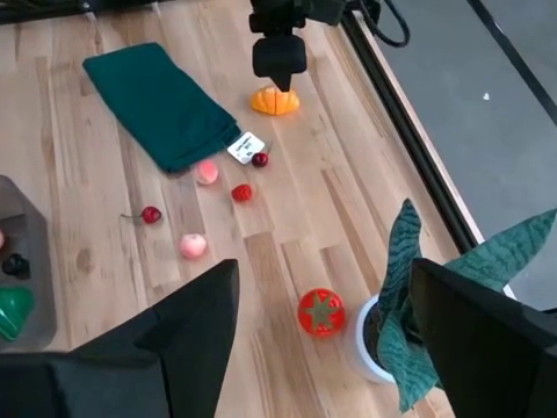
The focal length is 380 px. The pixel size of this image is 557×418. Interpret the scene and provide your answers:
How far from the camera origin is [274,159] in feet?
1.818

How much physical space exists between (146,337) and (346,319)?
42.8cm

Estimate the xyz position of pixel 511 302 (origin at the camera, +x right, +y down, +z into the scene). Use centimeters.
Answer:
(4.7, 1.9, 7.4)

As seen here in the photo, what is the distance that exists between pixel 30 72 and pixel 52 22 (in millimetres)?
112

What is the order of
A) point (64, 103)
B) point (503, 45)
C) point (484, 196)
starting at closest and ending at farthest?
1. point (64, 103)
2. point (484, 196)
3. point (503, 45)

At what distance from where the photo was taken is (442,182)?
535 mm

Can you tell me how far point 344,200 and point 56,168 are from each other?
403mm

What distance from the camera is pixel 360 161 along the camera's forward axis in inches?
22.05

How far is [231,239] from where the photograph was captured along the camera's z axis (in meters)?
0.499

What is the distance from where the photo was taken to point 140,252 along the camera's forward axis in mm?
486

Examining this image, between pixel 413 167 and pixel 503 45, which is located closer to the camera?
pixel 413 167

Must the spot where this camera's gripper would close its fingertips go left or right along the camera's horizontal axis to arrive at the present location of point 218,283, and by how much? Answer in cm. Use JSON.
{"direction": "left", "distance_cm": 2.9}

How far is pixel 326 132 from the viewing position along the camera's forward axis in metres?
0.580

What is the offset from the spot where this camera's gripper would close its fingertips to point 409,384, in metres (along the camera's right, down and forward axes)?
(0.069, 0.094, 0.127)

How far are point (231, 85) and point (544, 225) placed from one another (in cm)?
48.4

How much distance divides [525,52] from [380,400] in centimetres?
229.0

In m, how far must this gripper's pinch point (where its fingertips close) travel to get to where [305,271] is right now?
0.383

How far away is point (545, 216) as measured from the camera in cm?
27.1

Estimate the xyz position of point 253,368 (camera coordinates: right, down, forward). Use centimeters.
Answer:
(-2.8, 18.4, 43.4)

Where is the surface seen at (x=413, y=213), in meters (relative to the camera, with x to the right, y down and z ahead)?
(0.105, 0.003, 0.287)

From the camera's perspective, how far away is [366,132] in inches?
22.97

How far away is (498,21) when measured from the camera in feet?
6.899

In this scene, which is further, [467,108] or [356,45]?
[467,108]

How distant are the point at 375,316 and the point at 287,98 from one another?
0.347 metres

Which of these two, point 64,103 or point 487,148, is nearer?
point 64,103

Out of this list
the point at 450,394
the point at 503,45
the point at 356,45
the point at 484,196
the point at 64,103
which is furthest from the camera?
the point at 503,45

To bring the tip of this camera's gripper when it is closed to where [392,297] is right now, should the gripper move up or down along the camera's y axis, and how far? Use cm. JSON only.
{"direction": "down", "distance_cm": 6.4}
